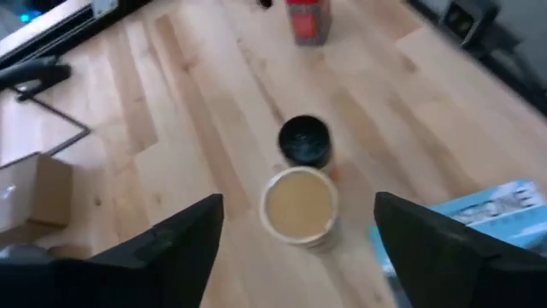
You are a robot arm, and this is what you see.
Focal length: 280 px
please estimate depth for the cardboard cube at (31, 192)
14.2 inches

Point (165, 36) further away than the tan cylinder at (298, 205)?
yep

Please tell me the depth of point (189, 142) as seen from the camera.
15.4 inches

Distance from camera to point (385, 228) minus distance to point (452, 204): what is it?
-6.6 inches

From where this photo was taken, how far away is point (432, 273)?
2.9 inches

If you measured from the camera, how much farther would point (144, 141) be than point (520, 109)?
4.6 inches

